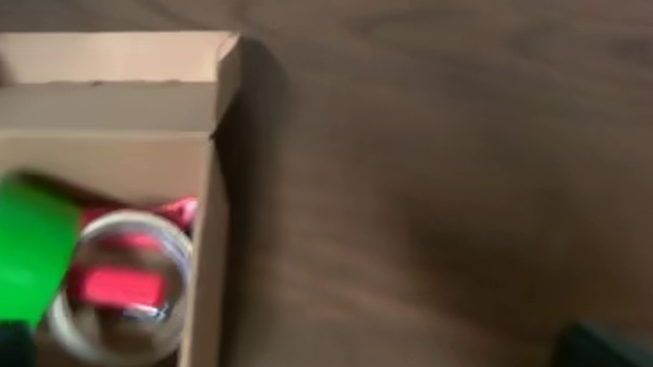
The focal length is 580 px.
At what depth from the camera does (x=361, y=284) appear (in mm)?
391

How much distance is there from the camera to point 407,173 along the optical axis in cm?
42.8

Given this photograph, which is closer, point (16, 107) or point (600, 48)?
point (16, 107)

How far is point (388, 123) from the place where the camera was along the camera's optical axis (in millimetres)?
446

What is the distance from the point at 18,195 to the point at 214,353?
149mm

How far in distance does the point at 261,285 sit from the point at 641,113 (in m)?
0.320

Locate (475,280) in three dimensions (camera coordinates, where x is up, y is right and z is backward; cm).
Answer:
(-6.4, 9.8, -39.6)

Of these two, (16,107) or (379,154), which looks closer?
(16,107)

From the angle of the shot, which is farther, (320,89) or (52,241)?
(320,89)

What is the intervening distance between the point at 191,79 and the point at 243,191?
0.317 feet

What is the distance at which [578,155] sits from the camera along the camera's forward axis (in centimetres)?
44.1

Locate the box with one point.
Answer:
[209,260]

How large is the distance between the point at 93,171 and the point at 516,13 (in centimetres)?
36.9

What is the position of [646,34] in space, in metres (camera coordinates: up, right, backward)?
(0.126, 0.268, -0.494)

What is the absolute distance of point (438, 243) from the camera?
16.00 inches

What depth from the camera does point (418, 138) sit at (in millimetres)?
442

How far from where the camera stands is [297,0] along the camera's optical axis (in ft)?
1.636

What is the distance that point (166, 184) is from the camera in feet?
1.174
